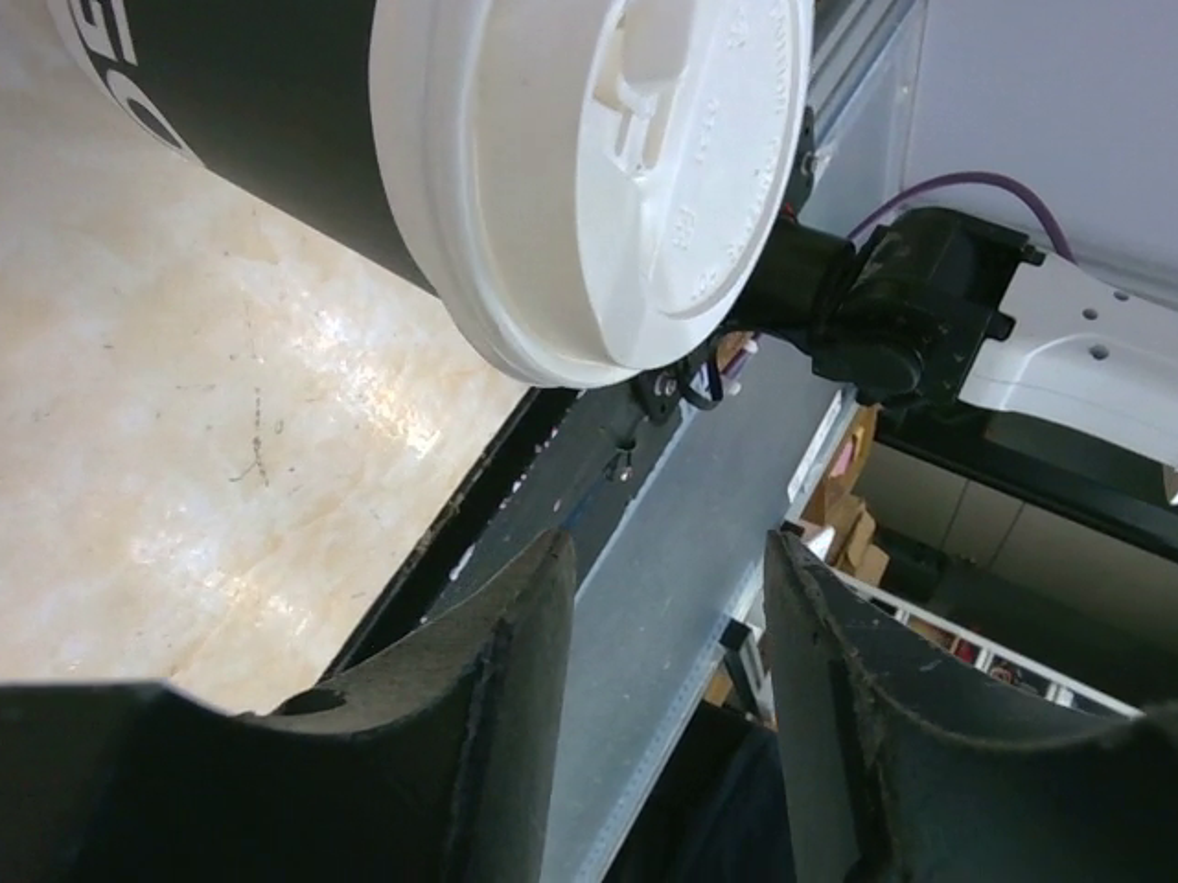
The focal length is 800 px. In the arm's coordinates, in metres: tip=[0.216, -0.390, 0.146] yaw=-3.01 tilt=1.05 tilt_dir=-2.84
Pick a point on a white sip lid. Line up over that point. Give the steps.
White sip lid: pixel (586, 203)
Spot straight below the gripper: (220, 343)
Gap right in the picture ≈ -0.014 m (measured in the arm's xy plane; from this camera angle, the point appears right of the landing spot)
Gap up in the picture ≈ 0.072 m
Picture right, in the arm's axes = (cos(yaw), sin(yaw)) = (cos(-3.01), sin(-3.01)) = (-0.991, -0.131)
Picture up, in the arm's axes = (-sin(yaw), cos(yaw)) = (0.131, -0.991)
Move = gap right * picture right + gap up * picture up = -0.014 * (-0.991, -0.131) + 0.072 * (0.131, -0.991) = (0.023, -0.070) m
Target = tip + move = (0.216, -0.390) + (0.023, -0.070) = (0.239, -0.460) m
Length of the move = sqrt(0.023^2 + (-0.070)^2) = 0.074 m
Lined up to begin with (within 0.02 m)? 0.074 >= 0.02, so no
